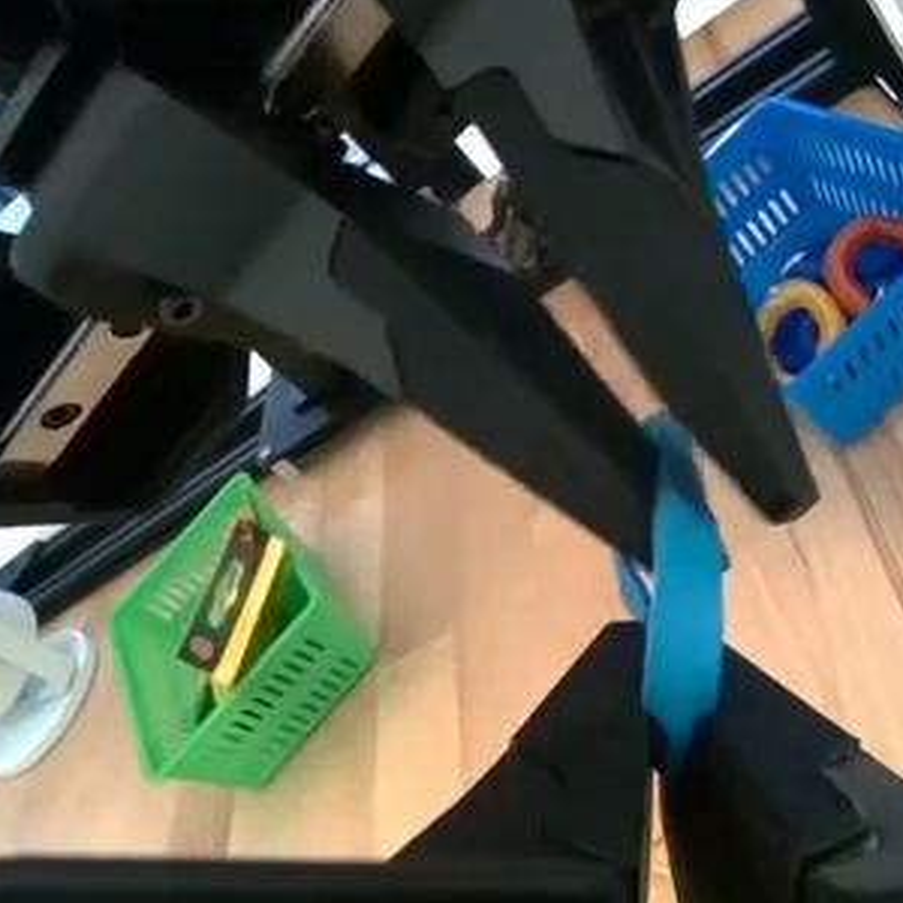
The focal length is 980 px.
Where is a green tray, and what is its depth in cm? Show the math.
Position in the image: (230, 747)
Endpoints: (139, 750), (312, 561)
Span in the image = sqrt((312 - 139)^2 + (750 - 561)^2) = 256 px
Physical span: about 12.1 cm
Distance = focal length * physical span / span in the image = 980 * 12.1 / 256 = 46.3 cm
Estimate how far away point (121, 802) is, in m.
0.535
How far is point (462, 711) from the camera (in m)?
0.422
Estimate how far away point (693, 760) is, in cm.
8.4
